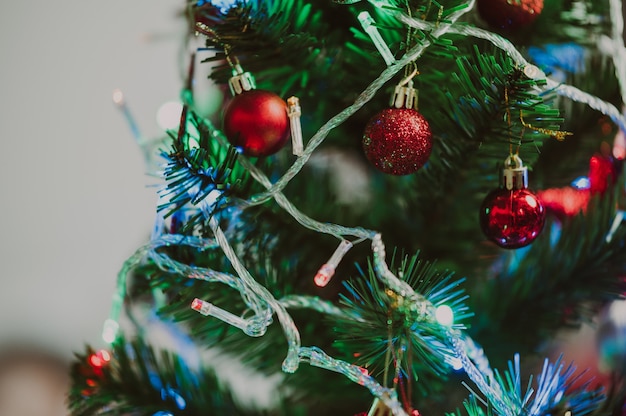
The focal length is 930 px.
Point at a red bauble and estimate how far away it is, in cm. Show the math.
Pixel: (397, 141)
Endpoints: (363, 137), (432, 144)
Apparent size = sqrt((432 - 363)^2 + (144 - 137)^2) = 69 px
Physical size: about 3.1 cm
Distance = focal length * physical size / apparent size = 930 * 3.1 / 69 = 41.8 cm
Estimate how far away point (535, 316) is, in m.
0.488
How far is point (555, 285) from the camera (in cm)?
49.0
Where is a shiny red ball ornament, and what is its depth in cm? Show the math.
Pixel: (512, 209)
Endpoints: (510, 248), (515, 156)
Apparent size = sqrt((515 - 510)^2 + (248 - 156)^2) = 92 px
Physical size: about 4.2 cm
Distance = focal length * physical size / apparent size = 930 * 4.2 / 92 = 42.5 cm
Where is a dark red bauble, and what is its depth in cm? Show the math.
Pixel: (257, 122)
Endpoints: (233, 97), (281, 147)
Apparent size = sqrt((281 - 233)^2 + (147 - 97)^2) = 69 px
Physical size: about 3.2 cm
Distance = focal length * physical size / apparent size = 930 * 3.2 / 69 = 43.1 cm
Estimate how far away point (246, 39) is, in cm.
43.4
